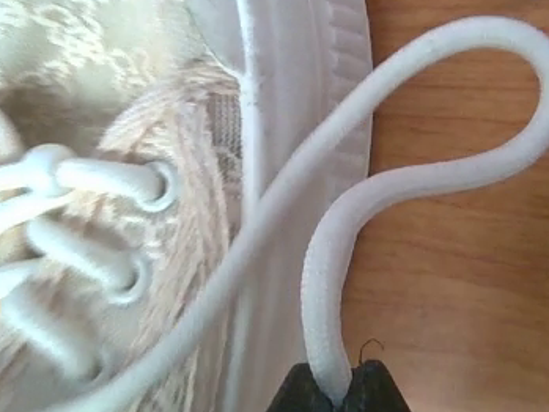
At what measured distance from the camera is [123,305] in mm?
103

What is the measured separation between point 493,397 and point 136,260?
0.255 feet

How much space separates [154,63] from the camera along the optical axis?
0.384 ft

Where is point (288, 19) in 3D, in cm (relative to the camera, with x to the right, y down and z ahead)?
(0.3, -3.3, 10.8)

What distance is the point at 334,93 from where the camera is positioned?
118 mm

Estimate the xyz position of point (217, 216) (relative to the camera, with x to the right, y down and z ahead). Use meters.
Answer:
(-0.009, 0.002, 0.103)

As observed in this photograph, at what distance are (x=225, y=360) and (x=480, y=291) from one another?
0.057 m

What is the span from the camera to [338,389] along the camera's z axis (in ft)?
0.277

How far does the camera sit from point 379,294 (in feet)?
0.456

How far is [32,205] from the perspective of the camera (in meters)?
0.113

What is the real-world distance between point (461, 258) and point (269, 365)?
4.8 centimetres

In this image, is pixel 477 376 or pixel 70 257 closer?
pixel 70 257

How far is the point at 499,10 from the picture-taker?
0.126 meters

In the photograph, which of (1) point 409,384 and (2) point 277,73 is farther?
(1) point 409,384

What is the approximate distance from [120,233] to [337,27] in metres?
0.056

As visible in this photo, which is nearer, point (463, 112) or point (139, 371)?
point (139, 371)

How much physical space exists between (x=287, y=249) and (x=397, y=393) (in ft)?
0.127

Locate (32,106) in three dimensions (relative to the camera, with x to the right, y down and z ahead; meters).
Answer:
(-0.052, -0.022, 0.138)

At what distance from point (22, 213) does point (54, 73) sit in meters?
0.037

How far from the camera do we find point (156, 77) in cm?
11.7

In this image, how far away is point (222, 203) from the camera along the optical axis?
103 millimetres
